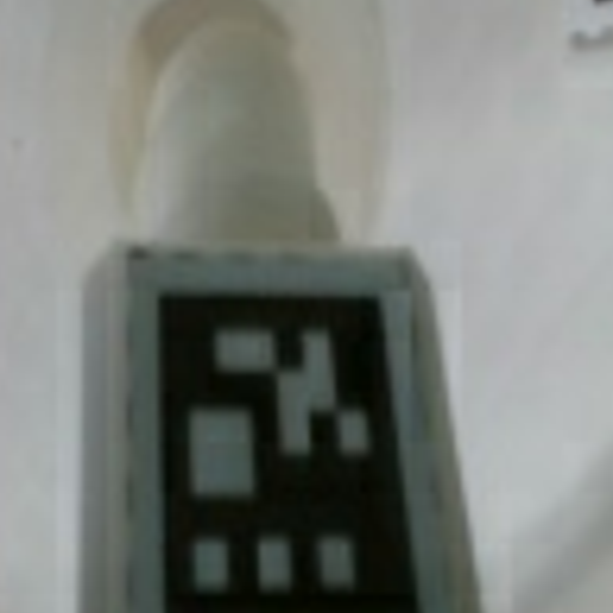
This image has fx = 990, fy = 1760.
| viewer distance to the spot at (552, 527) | 0.184 meters |
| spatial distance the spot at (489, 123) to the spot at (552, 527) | 0.051 meters |
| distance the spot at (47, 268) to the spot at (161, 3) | 0.061 meters |
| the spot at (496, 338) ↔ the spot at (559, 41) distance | 0.031 meters |
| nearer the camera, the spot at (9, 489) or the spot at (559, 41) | the spot at (559, 41) |
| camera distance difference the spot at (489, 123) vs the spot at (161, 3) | 0.048 meters |
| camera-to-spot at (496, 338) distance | 0.168 meters |
